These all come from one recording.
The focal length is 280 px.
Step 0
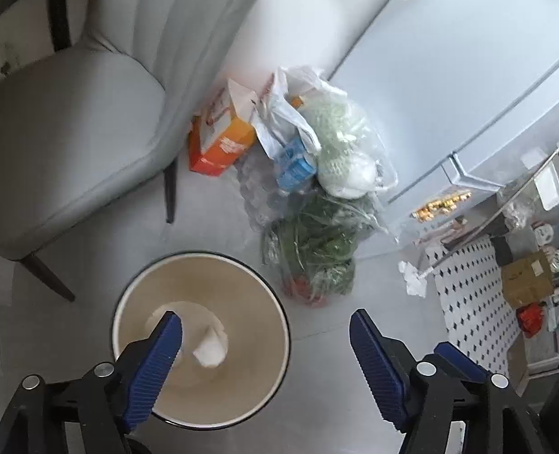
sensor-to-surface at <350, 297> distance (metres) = 0.989
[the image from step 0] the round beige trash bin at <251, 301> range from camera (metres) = 0.431
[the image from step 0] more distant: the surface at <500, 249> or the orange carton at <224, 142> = surface at <500, 249>
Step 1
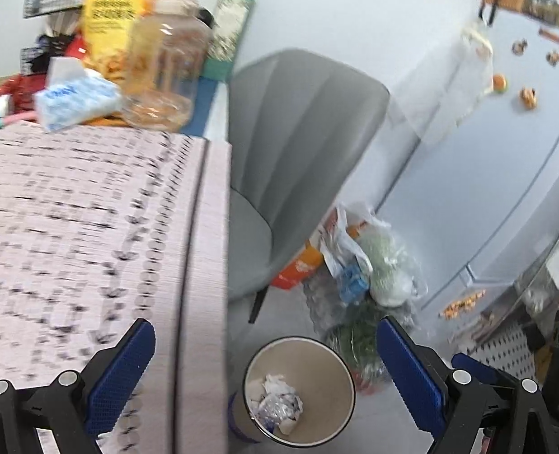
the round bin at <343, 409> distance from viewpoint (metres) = 0.490
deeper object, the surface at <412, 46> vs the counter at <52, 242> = surface at <412, 46>
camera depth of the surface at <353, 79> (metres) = 0.573
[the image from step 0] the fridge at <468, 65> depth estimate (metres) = 0.438
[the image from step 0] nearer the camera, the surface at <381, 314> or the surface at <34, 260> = surface at <34, 260>
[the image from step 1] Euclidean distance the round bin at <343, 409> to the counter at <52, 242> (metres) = 0.595
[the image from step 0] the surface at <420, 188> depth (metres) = 0.629
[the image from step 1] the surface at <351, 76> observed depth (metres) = 0.582
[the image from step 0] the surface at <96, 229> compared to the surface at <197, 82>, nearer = surface at <197, 82>
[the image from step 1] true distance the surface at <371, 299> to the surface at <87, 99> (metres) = 0.949
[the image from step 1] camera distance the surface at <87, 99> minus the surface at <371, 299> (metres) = -0.568
